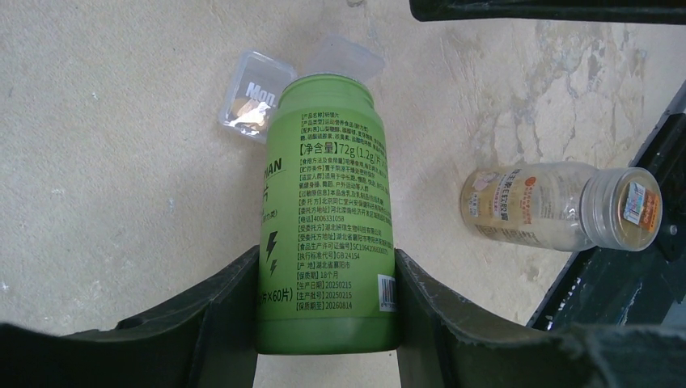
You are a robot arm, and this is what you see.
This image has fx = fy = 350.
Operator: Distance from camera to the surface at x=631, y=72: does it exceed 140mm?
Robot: Yes
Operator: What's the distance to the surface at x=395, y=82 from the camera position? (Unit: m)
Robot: 0.219
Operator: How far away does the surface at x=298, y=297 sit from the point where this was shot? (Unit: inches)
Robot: 4.0
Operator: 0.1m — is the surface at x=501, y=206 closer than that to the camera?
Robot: No
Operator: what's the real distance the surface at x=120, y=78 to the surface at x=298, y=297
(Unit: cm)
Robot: 13.8
